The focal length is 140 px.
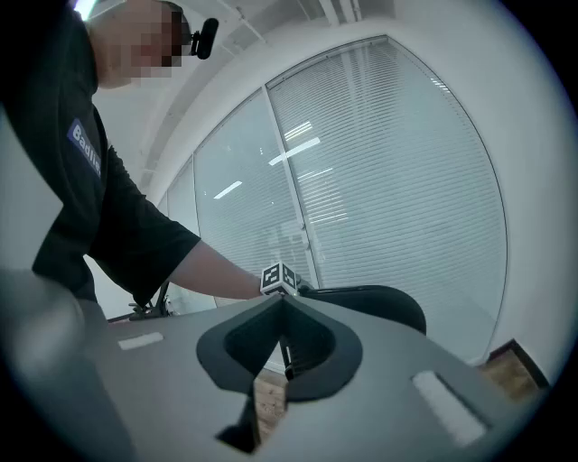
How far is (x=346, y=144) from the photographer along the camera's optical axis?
0.609 meters

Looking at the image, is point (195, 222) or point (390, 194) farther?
point (195, 222)

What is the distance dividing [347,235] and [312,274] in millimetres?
281

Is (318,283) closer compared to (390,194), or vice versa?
(390,194)

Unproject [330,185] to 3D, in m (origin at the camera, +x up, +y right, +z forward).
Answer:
(0.228, 0.224, 0.662)

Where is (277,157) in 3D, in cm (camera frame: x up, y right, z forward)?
(45.4, -6.0, 79.4)

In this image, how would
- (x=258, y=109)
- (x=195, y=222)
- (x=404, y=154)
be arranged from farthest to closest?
(x=195, y=222) > (x=258, y=109) > (x=404, y=154)

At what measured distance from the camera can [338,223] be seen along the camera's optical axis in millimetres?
658

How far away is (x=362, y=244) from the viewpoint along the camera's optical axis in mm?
611

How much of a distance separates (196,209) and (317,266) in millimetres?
1336

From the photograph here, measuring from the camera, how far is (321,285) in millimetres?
704

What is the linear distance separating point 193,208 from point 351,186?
153.1 centimetres

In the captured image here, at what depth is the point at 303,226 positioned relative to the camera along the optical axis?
29.08 inches

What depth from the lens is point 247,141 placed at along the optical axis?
907mm

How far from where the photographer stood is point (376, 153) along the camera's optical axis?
550 mm

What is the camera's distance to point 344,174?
2.061 feet

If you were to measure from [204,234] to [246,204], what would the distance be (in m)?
0.648
